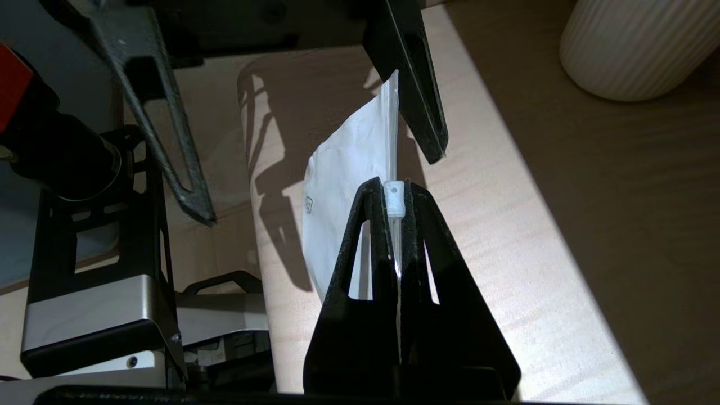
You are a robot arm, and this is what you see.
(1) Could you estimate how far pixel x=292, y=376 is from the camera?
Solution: Roughly 227 mm.
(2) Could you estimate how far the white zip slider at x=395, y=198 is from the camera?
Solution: Roughly 110 mm.
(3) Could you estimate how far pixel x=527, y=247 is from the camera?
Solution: Roughly 236 mm.
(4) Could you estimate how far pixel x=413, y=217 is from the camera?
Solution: Roughly 103 mm.
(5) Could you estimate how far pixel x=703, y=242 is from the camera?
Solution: Roughly 223 mm.
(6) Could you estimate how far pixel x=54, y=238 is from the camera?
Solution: Roughly 453 mm.
